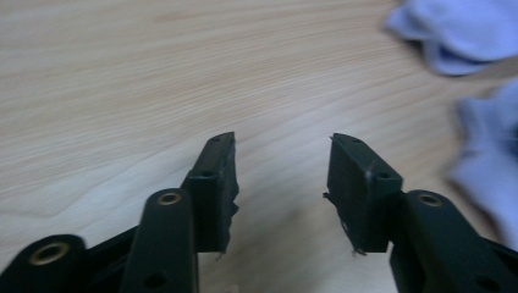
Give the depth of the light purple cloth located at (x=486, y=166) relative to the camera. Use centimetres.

13.1 cm.

